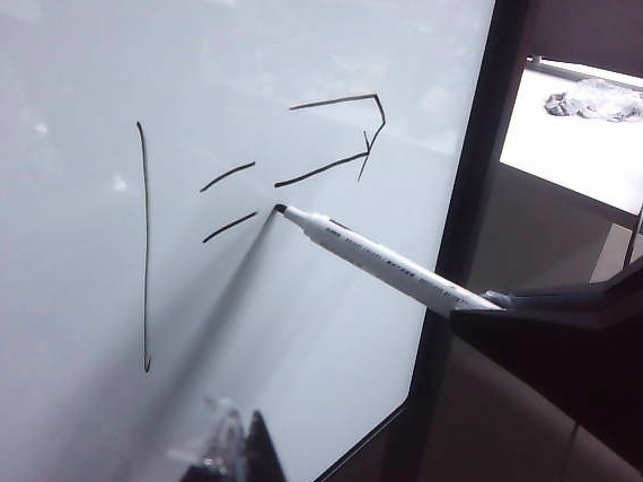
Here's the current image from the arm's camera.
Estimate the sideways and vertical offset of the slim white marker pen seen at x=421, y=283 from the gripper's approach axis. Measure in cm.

right: 6.6 cm and down: 5.5 cm

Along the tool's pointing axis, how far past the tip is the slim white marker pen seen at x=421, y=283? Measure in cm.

12.5 cm

